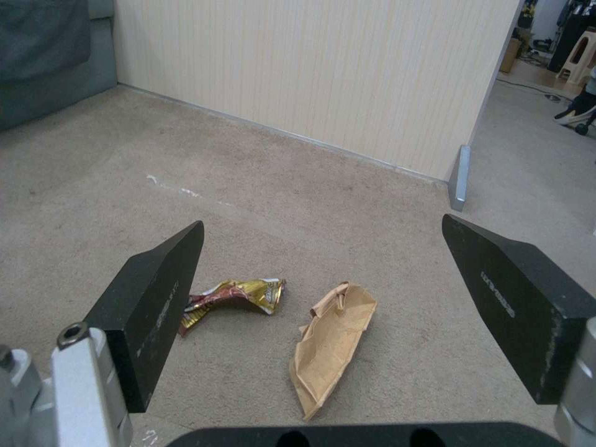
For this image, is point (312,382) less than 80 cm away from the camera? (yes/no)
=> Yes
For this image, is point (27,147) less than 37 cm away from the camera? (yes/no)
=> No
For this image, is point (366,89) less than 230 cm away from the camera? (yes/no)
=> Yes
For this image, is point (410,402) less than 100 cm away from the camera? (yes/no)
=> Yes
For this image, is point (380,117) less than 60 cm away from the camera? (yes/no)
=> No
